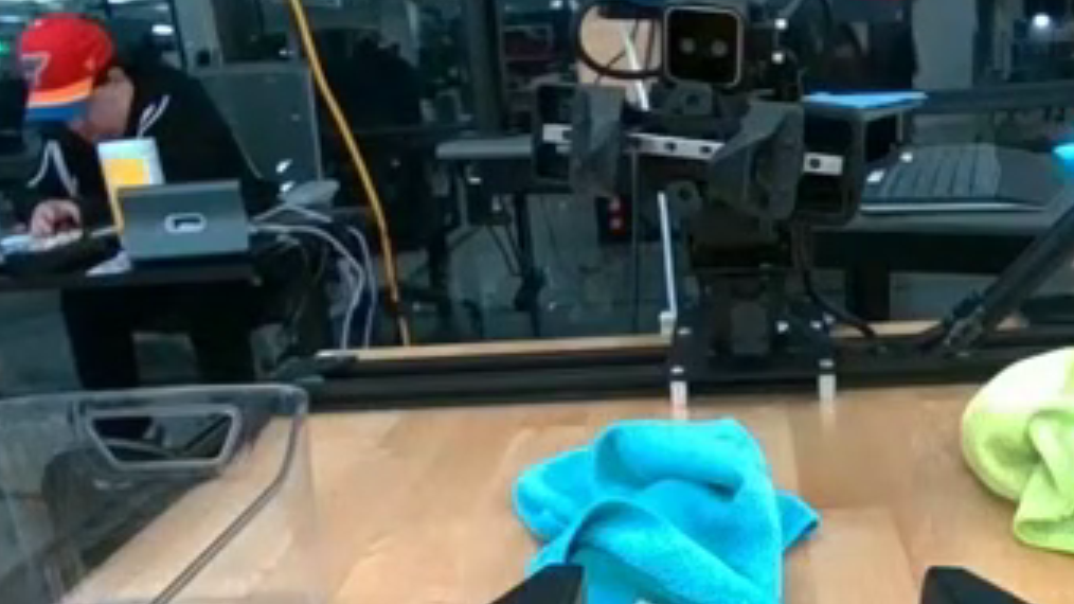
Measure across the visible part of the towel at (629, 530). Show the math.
Actual size ~ 15.4 cm
Edge pixels: (529, 530), (811, 530)
Size in the image = 811 - 529 = 282 px
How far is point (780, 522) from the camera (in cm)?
48.4
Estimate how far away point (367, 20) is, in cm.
299.1
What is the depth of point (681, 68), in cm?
58.4
